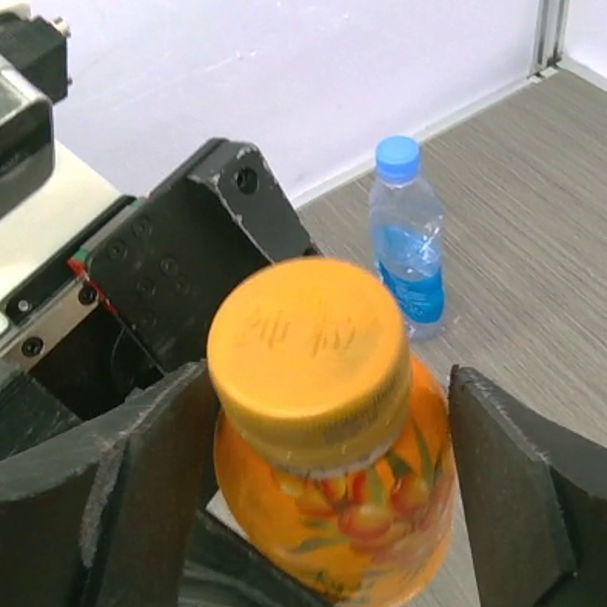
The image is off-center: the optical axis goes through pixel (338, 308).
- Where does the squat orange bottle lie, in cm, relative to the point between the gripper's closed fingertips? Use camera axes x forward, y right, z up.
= (-4.0, 0.2, -0.7)
